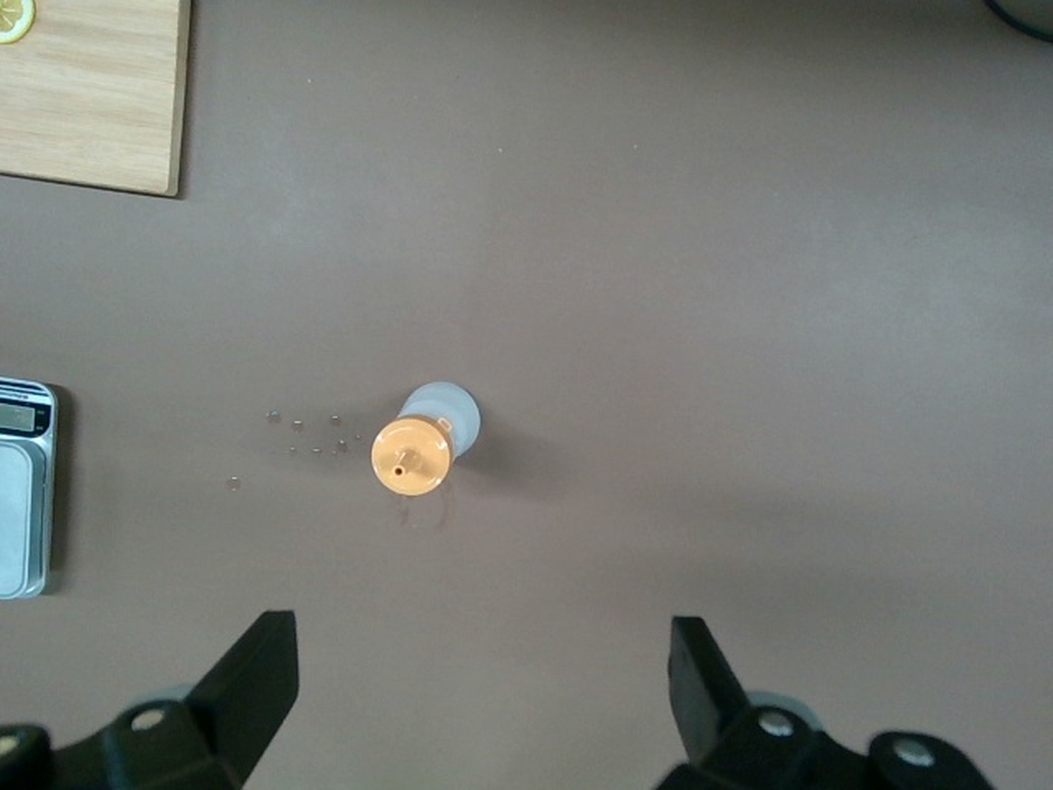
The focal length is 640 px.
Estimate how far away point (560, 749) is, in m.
0.628
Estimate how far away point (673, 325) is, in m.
0.574
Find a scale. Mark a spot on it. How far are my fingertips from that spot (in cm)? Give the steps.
Where the fingertips would meet: at (488, 629), depth ≈ 16.4 cm
Scale: at (27, 402), depth ≈ 56.8 cm
Forward = object depth - fingertip depth = 56.8 - 16.4 = 40.4 cm
Right of the fingertips ≈ -44.3 cm
Down from the fingertips ≈ -5.5 cm
Total distance = sqrt(forward^2 + right^2 + down^2) = sqrt(40.4^2 + (-44.3)^2 + (-5.5)^2) = 60.2 cm
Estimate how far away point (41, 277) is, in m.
0.573
